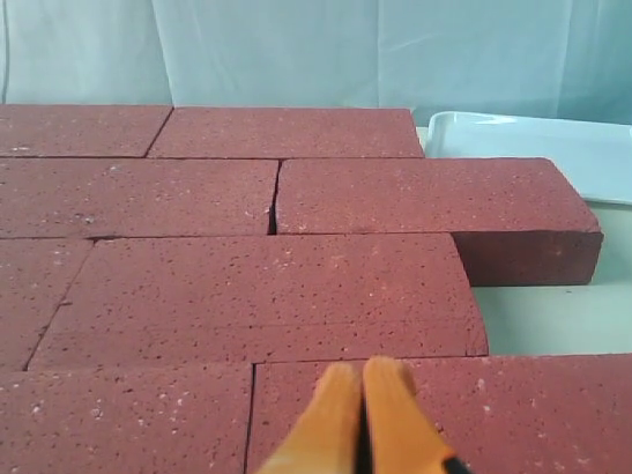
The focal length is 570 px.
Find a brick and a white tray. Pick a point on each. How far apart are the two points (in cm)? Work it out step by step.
Brick: at (522, 228), depth ≈ 40.7 cm
White tray: at (619, 164), depth ≈ 60.7 cm
Offset in the image plane ≈ 17.3 cm
Depth offset = 60.7 - 40.7 = 20.0 cm
Straight-line distance = √(offset in the image plane² + depth offset²) = √(17.3² + 20.0²) = 26.4 cm
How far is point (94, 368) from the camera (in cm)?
28.7
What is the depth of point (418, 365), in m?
0.293
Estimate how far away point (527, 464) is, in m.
0.249
